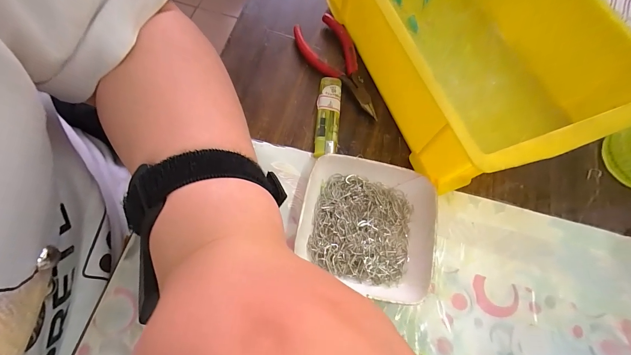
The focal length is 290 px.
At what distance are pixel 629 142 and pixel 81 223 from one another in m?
0.450

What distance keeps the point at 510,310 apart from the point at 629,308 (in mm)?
93

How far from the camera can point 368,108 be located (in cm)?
26.6

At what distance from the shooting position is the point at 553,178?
10.37 inches

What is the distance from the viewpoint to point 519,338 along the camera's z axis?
8.45 inches

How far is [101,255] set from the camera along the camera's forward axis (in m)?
0.237

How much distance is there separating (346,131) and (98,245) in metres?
0.233

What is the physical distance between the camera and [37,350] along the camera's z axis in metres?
0.178

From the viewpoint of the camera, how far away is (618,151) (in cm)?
25.8

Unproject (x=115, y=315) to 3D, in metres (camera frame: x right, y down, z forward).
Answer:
(-0.139, 0.096, 0.198)

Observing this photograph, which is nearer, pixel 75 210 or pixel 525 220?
pixel 75 210

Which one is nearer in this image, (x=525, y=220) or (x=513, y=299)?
(x=513, y=299)

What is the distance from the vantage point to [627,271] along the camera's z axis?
0.786 feet

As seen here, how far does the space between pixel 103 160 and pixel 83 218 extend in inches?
3.96

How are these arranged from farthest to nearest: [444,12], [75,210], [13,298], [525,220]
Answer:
[444,12] → [525,220] → [75,210] → [13,298]

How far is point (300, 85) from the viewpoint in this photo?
0.279 meters

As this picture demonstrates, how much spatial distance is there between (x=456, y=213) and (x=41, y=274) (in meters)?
0.281

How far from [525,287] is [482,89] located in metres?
0.177

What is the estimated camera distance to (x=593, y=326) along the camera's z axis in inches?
8.79

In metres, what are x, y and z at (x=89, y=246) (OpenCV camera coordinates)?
(-0.186, 0.056, 0.233)

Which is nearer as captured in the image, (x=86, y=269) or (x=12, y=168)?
(x=12, y=168)

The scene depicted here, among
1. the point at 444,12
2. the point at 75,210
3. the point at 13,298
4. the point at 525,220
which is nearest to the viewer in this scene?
the point at 13,298

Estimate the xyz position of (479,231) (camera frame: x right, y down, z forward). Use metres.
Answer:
(0.133, 0.044, 0.242)
